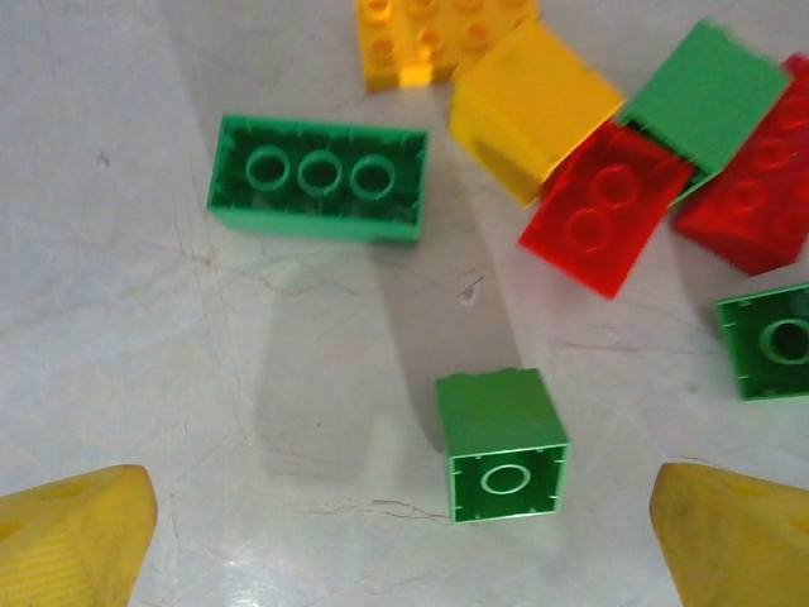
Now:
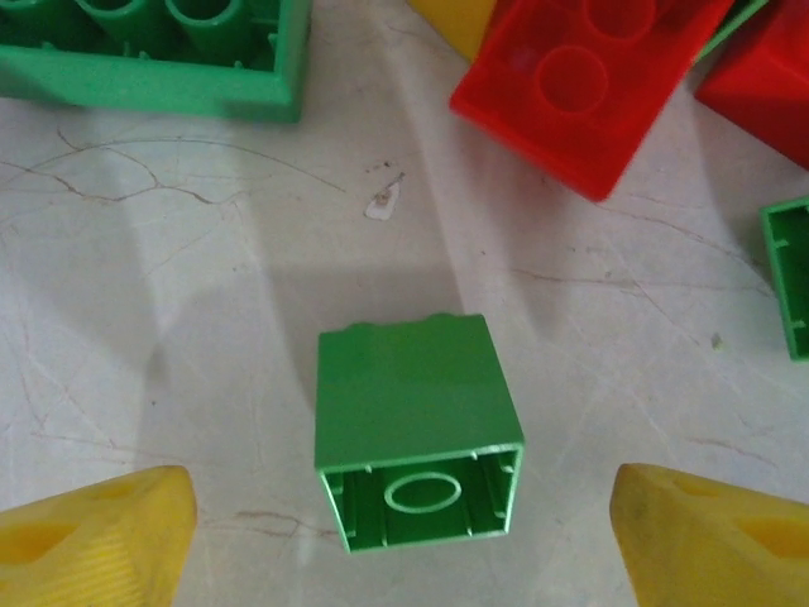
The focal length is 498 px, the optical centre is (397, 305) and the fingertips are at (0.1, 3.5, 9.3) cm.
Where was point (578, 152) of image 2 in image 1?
[595, 272]
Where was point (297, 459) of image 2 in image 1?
[413, 464]
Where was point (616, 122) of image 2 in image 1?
[617, 254]
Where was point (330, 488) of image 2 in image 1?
[453, 471]
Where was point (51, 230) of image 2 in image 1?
[255, 312]
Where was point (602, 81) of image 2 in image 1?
[608, 229]
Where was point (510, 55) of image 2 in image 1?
[552, 215]
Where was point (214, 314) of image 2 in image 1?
[359, 367]
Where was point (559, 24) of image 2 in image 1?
[580, 196]
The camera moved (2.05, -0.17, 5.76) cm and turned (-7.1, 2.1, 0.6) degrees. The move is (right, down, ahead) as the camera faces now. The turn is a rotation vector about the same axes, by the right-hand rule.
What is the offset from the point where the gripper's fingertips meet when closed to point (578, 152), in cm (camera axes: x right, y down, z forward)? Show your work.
Match in image 1: (595, 272)
Lens distortion: small
Corrected for the turn = (595, 272) rotated by (7.1, -2.1, -0.6) degrees = (576, 208)
Disparity in y = 208 - 152 = 56 px
Pixels from centre = 208 - 305 = -97 px
Depth = (focal length * move down - pixels from centre * move ahead) / disparity = (498 * (-0.17) - (-97) * 5.76) / 56 = (-84.66 - (-558.72)) / 56 = 474.06 / 56 = 8.5 cm
Right of the camera = (x - centre x) * depth / focal length = (578 - 397) * 8.5 / 498 = 3.1 cm
Down from the camera = (y - centre y) * depth / focal length = (152 - 305) * 8.5 / 498 = -2.6 cm
From the fingertips = (right, down, depth) - fingertips = (3.1, -2.6, 8.5) - (0.1, 3.5, 9.3) = (3.0, -6.1, -0.8) cm
Between the fingers? no
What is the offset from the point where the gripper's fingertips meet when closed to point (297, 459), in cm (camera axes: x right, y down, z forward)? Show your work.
Match in image 1: (413, 464)
Lens distortion: small
Corrected for the turn = (413, 464) rotated by (7.1, -2.1, -0.6) degrees = (396, 398)
Disparity in x = 396 - 297 = 99 px
Pixels from centre = 396 - 397 = -1 px
Depth = (focal length * move right - pixels from centre * move ahead) / disparity = (498 * 2.05 - (-1) * 5.76) / 99 = (1020.9 - (-5.76)) / 99 = 1026.66 / 99 = 10.4 cm
Right of the camera = (x - centre x) * depth / focal length = (297 - 397) * 10.4 / 498 = -2.1 cm
Down from the camera = (y - centre y) * depth / focal length = (459 - 305) * 10.4 / 498 = 3.2 cm
From the fingertips = (right, down, depth) - fingertips = (-2.1, 3.2, 10.4) - (0.1, 3.5, 9.3) = (-2.2, -0.3, 1.1) cm
Between the fingers? maybe
